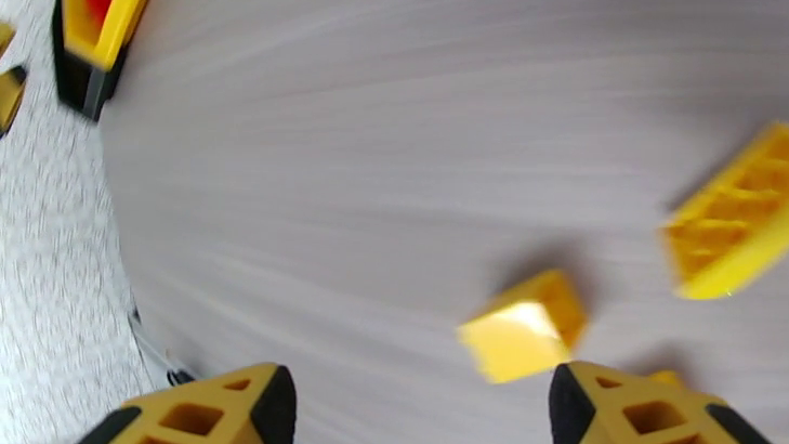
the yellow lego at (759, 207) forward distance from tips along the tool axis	0.040 meters
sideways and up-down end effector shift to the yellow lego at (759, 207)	right: 0.103 meters, up: 0.019 meters
